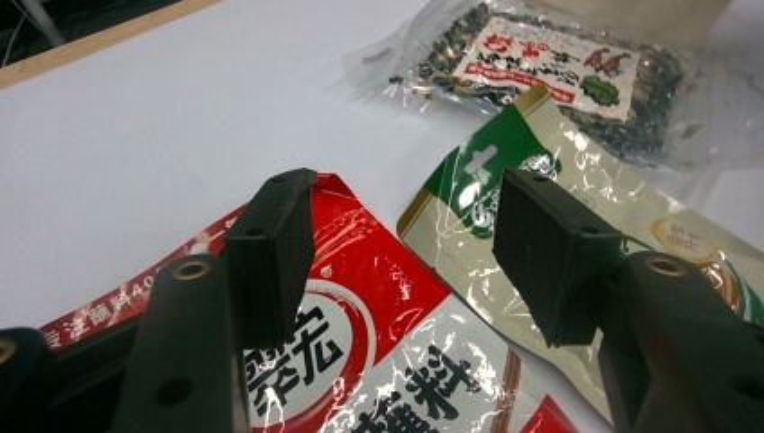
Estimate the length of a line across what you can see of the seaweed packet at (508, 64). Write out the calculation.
Real size ≈ 21.7 cm
Edges: (393, 36), (671, 105)
Size in pixels = √((671 − 393)² + (105 − 36)²) = 286 px
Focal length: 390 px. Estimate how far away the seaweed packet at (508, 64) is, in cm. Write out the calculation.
Distance from the camera = focal length × real size / size in pixels = 390 × 21.7 / 286 = 29.6 cm
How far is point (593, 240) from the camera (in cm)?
7.6
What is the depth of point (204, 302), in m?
0.067
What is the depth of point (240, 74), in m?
0.308
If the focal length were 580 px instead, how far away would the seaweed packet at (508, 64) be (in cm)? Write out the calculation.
Distance from the camera = focal length × real size / size in pixels = 580 × 21.7 / 286 = 44.0 cm
